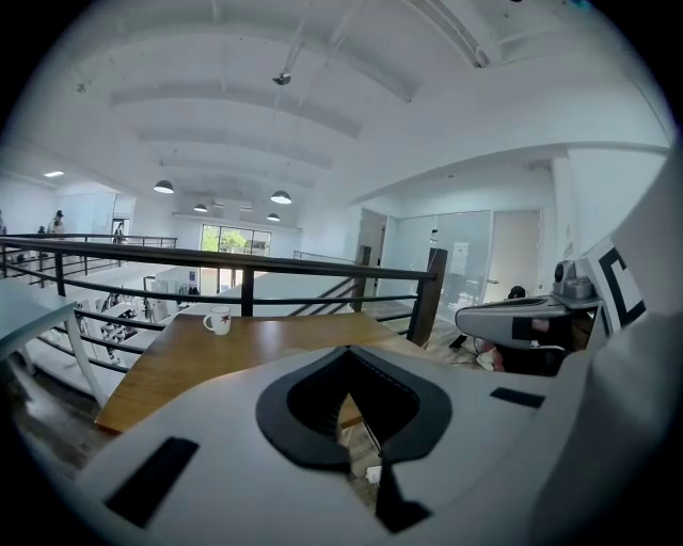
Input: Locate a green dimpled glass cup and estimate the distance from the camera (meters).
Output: The camera can't see the green dimpled glass cup from here.
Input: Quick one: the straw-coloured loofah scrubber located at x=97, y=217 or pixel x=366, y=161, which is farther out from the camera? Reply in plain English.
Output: I don't see any straw-coloured loofah scrubber in this image.
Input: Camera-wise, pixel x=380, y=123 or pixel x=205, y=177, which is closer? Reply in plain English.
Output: Pixel x=380, y=123 sits closer.
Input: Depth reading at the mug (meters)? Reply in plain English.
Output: Somewhere near 0.50 m.
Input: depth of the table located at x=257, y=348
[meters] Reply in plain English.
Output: That's 0.49 m.
